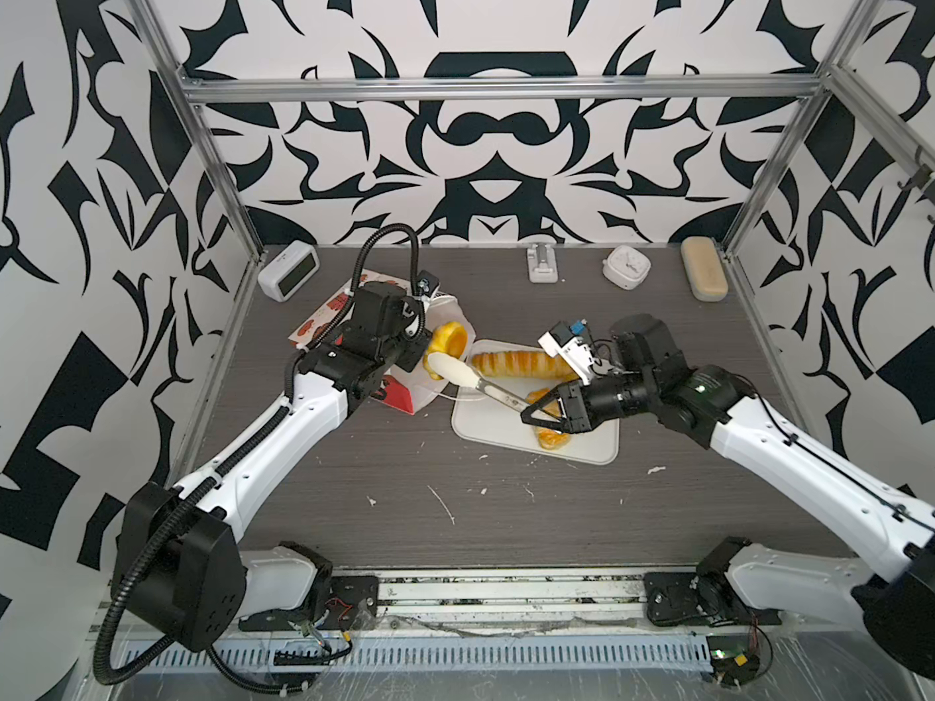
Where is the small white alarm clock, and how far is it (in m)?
(625, 266), 1.150 m
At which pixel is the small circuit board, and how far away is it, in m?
(733, 656), 0.714 m
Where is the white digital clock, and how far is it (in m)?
(286, 275), 1.087 m
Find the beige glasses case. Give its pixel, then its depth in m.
(707, 277), 1.125 m
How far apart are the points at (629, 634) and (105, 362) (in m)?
0.890
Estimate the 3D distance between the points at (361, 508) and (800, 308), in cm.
93.1
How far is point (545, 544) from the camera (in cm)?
80.9
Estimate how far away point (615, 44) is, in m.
0.905
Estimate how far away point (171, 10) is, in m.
0.862
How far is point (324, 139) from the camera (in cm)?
105.0
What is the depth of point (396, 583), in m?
0.780
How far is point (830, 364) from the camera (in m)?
0.945
